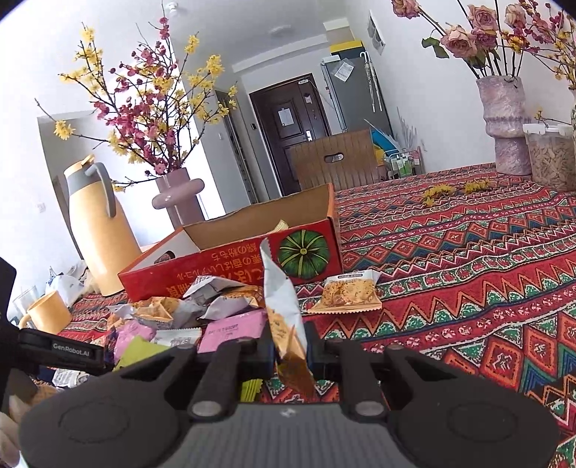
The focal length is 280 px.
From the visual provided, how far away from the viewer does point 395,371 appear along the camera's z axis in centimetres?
7.0

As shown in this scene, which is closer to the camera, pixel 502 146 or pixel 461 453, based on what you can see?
pixel 461 453

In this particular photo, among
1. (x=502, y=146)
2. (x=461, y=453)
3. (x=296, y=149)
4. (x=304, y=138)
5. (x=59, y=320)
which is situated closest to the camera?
(x=461, y=453)

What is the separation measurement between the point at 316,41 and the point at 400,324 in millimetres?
4837

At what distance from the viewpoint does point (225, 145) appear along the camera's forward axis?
133.97 inches

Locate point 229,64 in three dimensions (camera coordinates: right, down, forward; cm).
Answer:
(-99.5, -296.1, 407.1)

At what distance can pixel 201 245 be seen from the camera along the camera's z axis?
57.7 cm

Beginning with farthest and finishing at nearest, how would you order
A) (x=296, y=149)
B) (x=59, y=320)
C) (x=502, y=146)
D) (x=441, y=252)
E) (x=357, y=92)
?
1. (x=357, y=92)
2. (x=296, y=149)
3. (x=502, y=146)
4. (x=59, y=320)
5. (x=441, y=252)

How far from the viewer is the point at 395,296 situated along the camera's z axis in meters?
0.24

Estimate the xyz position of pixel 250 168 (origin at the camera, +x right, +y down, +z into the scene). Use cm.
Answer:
(-55.2, -96.9, 400.8)

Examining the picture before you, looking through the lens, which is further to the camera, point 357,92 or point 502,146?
point 357,92

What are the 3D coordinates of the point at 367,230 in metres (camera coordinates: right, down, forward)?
(0.123, -0.007, 0.419)

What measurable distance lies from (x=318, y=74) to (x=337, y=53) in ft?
4.76

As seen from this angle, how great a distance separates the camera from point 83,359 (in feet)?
0.58

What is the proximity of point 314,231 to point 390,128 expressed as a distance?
301.3cm

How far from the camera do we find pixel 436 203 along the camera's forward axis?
17.54 inches

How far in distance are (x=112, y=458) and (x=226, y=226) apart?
21.07 inches

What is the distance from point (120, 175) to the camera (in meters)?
3.11

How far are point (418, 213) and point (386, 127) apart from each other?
2.81 m

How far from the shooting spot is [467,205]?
388 millimetres

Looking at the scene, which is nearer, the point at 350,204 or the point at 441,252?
the point at 441,252

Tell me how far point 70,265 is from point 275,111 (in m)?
3.95

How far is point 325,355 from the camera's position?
0.09 metres
